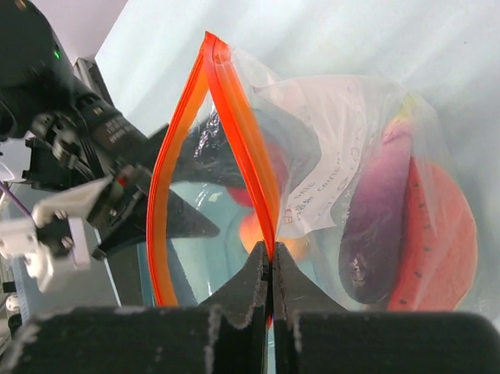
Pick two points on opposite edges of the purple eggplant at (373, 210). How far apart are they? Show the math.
Physical span ≈ 5.0 cm
Opposite edges: (349, 206), (404, 215)
Span in pixels = √((404 - 349)² + (215 - 206)²) = 56 px
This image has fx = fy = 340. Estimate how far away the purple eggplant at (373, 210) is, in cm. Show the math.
Depth = focal length × physical span / span in pixels = 340 × 5.0 / 56 = 30.4 cm
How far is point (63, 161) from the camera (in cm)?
25.6
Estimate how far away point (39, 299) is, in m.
0.777
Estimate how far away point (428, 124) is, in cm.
30.8
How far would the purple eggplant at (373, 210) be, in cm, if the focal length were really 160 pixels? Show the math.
Depth = focal length × physical span / span in pixels = 160 × 5.0 / 56 = 14.3 cm
